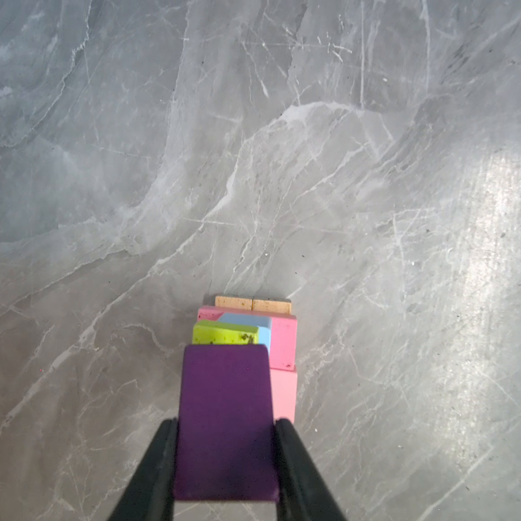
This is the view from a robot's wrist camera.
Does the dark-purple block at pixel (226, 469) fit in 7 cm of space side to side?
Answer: yep
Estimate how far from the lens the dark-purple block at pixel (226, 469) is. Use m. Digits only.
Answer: 0.085
